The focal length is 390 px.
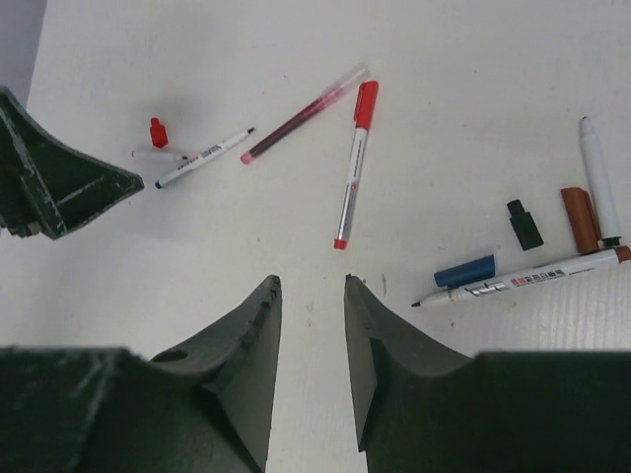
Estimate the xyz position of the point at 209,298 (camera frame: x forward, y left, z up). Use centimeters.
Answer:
(37.6, 10.5, -5.8)

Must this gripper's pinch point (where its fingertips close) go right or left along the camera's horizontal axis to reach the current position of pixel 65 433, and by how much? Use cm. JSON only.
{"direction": "left", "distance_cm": 1.9}

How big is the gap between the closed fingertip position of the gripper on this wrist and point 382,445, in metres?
0.081

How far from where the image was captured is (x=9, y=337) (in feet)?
1.758

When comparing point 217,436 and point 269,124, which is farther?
point 269,124

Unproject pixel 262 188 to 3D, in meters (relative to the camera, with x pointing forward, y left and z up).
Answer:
(0.362, 0.051, 0.047)

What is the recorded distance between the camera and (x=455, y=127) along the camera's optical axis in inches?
11.26

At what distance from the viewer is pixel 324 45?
34.9 cm

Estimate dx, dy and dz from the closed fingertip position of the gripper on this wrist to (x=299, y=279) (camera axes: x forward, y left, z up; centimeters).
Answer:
(18.3, 1.4, -1.7)

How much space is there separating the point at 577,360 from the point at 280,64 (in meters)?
0.385

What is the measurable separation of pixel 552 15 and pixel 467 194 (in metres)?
0.136

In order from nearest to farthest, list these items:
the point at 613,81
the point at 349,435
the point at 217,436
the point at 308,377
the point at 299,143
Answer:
the point at 217,436
the point at 613,81
the point at 349,435
the point at 308,377
the point at 299,143

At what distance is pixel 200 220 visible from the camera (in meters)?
0.393

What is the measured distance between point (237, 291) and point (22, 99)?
1.805 feet

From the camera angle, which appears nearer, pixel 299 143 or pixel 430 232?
pixel 430 232

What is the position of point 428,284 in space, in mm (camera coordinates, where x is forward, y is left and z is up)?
(282, -82, -33)

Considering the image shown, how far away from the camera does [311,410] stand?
31.3 cm

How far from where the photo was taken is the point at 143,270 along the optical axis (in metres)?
0.424

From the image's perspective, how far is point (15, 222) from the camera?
25.1 centimetres

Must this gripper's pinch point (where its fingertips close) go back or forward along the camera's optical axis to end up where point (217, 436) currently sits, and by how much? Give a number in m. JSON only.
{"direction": "back", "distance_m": 0.089}

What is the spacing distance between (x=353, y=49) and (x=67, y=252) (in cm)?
43.2

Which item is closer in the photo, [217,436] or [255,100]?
[217,436]

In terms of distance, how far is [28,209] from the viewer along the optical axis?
256 millimetres

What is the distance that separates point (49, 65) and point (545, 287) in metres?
0.706

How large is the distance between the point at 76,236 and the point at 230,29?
32.1cm

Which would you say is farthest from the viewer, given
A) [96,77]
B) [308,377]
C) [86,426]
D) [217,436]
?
[96,77]

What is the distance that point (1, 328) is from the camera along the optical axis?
0.546 metres
